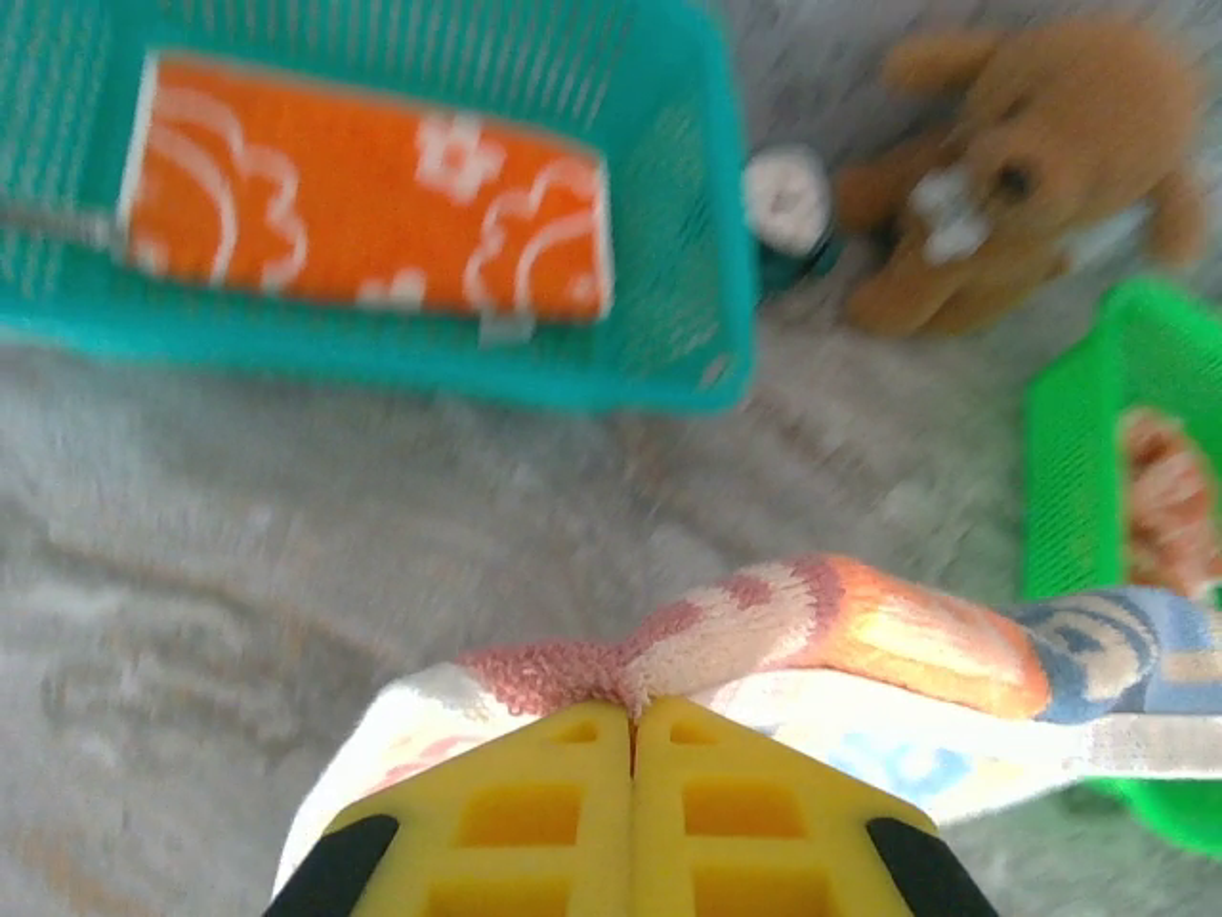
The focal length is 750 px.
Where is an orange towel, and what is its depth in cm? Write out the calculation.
Position in the image: (273, 182)
Edge pixels: (128, 160), (608, 228)
Size in the image = sqrt((608 - 128)^2 + (228 - 160)^2) = 485 px
Physical size: about 24.7 cm
Depth = focal length * physical size / size in the image = 750 * 24.7 / 485 = 38.2 cm
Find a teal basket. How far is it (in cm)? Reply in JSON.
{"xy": [631, 77], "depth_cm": 45.9}
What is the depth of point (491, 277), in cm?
41.3
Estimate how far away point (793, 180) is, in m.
0.50
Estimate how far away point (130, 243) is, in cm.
35.2
